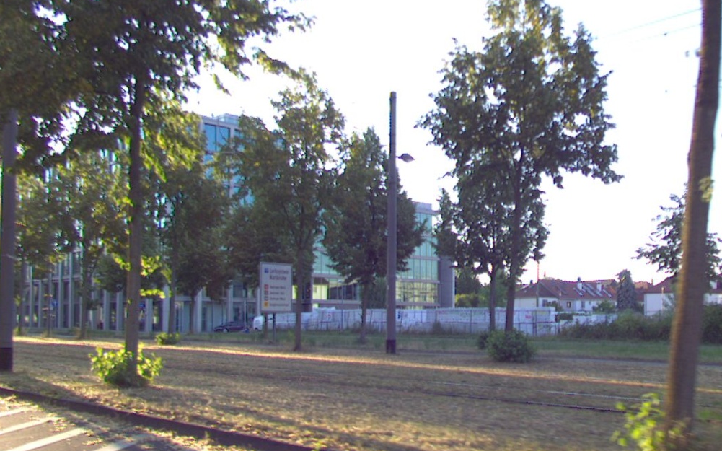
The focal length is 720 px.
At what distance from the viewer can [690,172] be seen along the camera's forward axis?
5.78 m

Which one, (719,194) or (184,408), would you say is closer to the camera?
(719,194)

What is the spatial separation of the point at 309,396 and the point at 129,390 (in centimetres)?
306

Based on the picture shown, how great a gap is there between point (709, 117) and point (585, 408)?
17.6ft

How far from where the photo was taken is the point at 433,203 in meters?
35.6

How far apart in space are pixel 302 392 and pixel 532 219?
2355 centimetres

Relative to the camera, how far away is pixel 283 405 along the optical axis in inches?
406

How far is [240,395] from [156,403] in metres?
1.80

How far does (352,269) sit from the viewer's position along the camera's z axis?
44.1 metres

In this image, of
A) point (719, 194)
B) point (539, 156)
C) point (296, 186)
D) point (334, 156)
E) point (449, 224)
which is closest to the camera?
point (719, 194)

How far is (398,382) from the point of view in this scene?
579 inches

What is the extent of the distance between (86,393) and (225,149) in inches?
624

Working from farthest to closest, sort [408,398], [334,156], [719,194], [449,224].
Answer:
1. [449,224]
2. [334,156]
3. [408,398]
4. [719,194]

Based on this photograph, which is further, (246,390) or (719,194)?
(246,390)

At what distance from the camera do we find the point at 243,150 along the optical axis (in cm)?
2696

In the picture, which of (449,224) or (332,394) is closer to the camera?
(332,394)

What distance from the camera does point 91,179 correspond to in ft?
140

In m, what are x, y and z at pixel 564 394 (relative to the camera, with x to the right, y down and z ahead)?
(3.48, 2.80, 11.81)

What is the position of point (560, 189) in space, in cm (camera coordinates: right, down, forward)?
(569, -100, 2011)

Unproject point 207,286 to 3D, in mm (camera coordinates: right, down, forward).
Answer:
(-11537, 4603, 56459)

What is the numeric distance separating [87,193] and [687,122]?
131ft

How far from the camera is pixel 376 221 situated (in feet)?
135

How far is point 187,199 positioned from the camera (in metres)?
34.7
